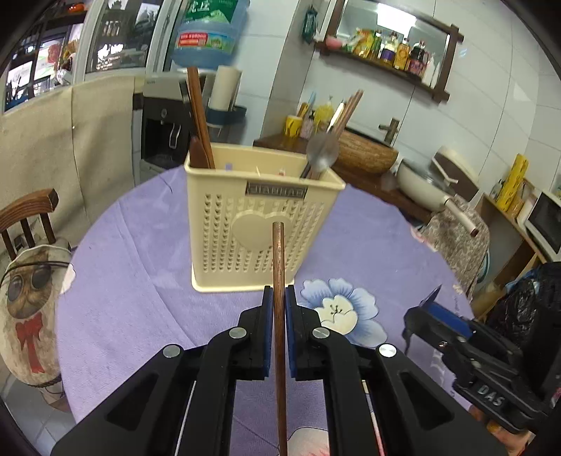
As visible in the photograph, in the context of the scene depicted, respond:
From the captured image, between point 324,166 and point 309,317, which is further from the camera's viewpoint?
point 324,166

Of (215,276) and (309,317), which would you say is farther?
(215,276)

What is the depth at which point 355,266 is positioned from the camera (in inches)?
13.70

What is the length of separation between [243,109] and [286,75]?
275mm

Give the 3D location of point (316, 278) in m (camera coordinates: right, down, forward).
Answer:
(0.053, 0.061, 0.308)

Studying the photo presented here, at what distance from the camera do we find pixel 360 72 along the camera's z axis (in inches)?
33.80

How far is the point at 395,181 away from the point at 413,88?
578 mm

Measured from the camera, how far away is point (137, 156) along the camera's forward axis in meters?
0.80

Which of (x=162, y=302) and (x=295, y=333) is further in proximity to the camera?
(x=162, y=302)

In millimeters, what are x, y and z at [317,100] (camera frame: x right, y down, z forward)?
(211, -766, 1032)

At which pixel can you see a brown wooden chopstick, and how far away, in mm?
(279, 281), 122 mm

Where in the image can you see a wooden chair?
(28,210)

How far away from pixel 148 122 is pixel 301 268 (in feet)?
2.91

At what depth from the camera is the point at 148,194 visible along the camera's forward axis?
13.89 inches

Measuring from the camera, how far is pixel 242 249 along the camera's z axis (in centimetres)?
21.3

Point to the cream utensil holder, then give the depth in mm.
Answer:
(259,225), 194 mm

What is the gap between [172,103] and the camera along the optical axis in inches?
24.19

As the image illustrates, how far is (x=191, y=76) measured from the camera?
0.14m

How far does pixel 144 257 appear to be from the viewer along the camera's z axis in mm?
249

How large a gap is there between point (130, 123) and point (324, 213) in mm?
955
